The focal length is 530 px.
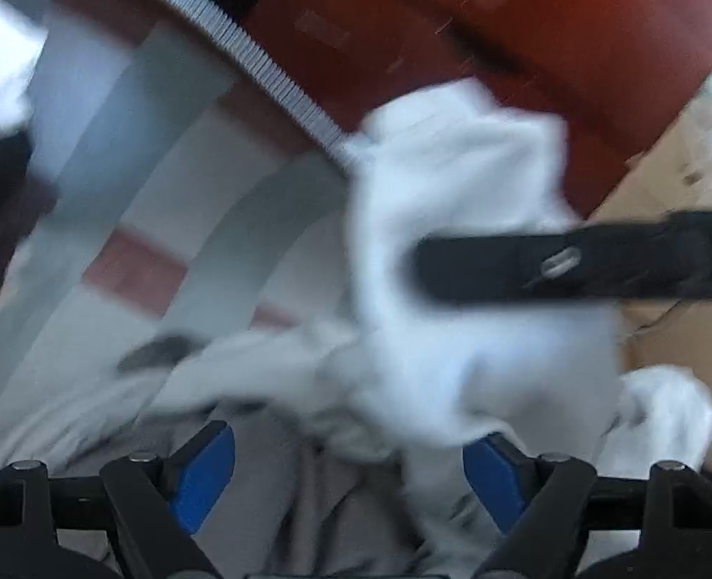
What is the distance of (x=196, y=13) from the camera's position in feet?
0.785

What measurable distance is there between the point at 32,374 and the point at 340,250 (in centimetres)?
28.7

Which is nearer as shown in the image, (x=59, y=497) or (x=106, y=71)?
(x=59, y=497)

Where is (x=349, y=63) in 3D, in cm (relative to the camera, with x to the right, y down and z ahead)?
(-0.5, -17.7, 38.6)

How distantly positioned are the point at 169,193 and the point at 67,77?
0.126 metres

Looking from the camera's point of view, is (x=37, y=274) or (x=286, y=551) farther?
(x=37, y=274)

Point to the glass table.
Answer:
(168,154)

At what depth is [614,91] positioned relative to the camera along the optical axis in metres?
0.391

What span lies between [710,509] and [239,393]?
22.4 cm

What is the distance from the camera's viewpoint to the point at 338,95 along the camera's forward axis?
40.0cm

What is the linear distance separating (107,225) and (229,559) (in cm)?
27.1

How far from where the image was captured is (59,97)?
0.281 metres

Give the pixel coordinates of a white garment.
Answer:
[452,211]

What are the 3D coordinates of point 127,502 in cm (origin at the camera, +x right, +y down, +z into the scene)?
(-3.8, 3.5, 7.6)

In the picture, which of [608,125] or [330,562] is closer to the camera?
[330,562]

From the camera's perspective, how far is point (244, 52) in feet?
0.877

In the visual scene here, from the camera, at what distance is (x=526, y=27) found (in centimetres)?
36.3

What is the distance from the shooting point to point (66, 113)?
292 mm

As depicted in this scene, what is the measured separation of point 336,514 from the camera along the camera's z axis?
253mm
